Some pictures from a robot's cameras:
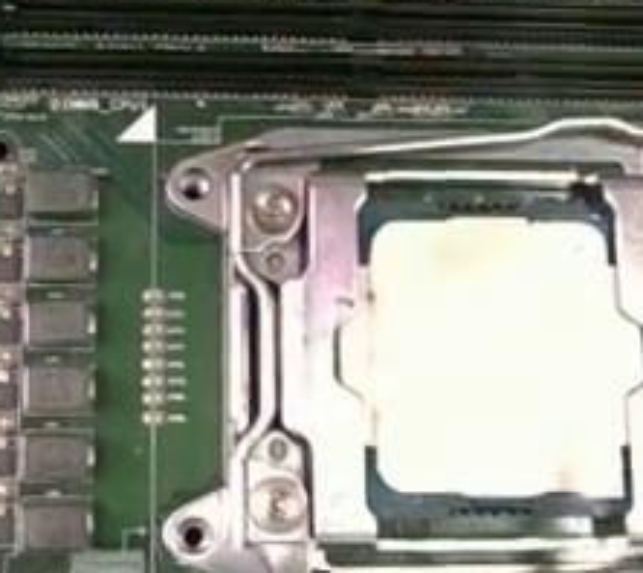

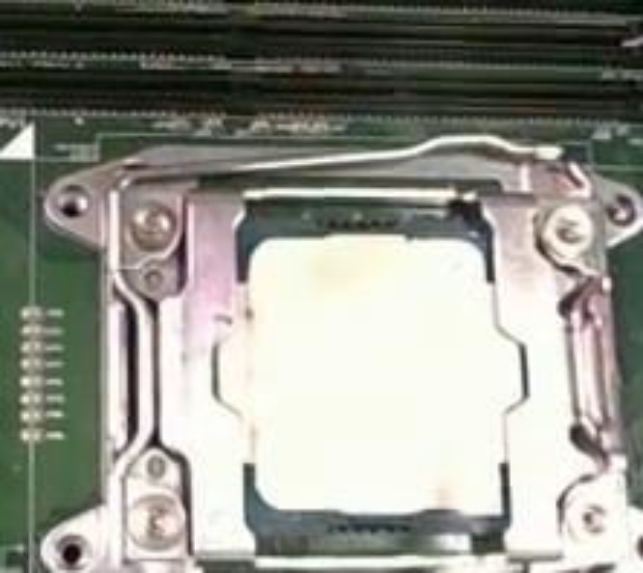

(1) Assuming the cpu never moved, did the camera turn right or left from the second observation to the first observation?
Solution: left
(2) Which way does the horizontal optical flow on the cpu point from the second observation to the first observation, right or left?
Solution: right
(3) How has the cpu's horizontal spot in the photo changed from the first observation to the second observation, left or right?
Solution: left
